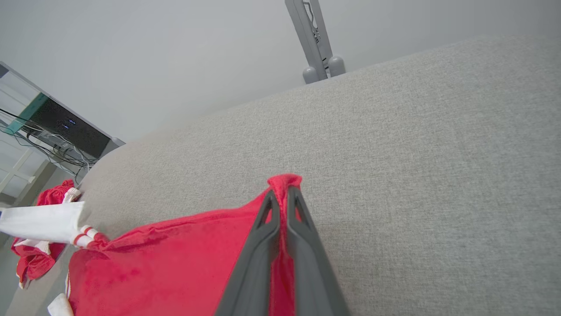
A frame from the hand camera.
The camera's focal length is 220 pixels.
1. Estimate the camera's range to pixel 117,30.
It's about 55.1 cm away.
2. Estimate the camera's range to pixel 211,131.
It's about 36.6 cm away.
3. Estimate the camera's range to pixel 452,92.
It's about 21.1 cm away.
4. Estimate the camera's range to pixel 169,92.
It's about 70.5 cm away.
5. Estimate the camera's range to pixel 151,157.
It's about 41.5 cm away.
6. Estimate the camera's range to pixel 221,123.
It's about 37.5 cm away.
